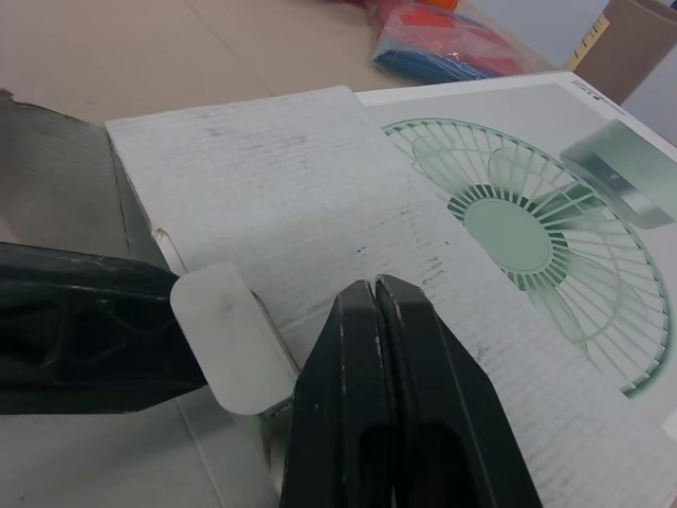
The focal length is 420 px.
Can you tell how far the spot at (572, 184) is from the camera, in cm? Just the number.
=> 16.0
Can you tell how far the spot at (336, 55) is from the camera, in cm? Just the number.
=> 34.6
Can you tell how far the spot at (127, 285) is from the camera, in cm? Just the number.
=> 8.2
